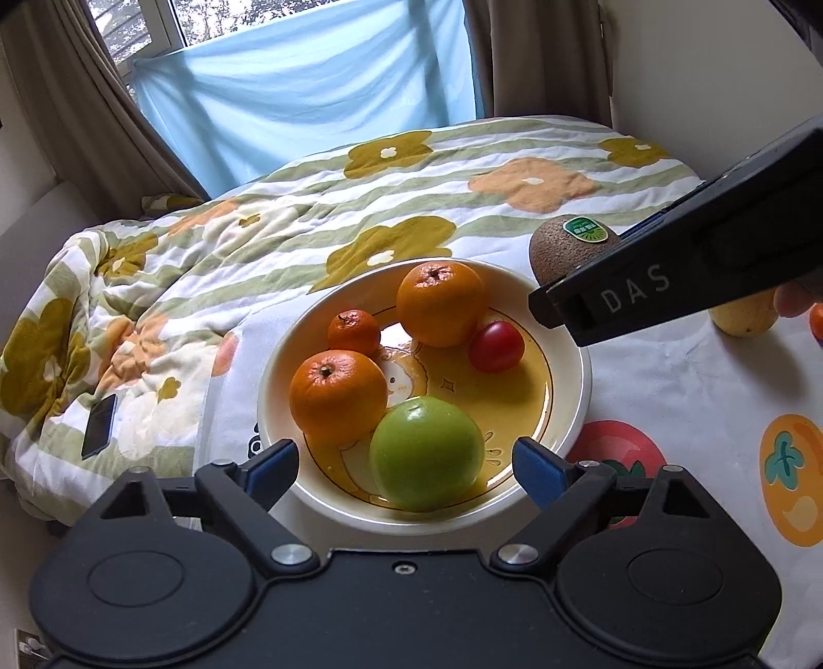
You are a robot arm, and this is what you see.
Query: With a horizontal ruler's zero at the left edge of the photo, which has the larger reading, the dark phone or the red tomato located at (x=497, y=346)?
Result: The red tomato.
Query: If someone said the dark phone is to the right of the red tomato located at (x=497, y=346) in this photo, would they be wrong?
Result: Yes.
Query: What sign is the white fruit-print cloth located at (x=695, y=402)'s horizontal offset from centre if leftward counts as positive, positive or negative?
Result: Negative.
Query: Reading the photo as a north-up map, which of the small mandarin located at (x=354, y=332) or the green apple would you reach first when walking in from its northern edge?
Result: The small mandarin.
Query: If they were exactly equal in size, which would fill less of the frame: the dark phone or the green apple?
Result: The dark phone.
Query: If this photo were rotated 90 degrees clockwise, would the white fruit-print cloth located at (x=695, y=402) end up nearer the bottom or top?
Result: Bottom.
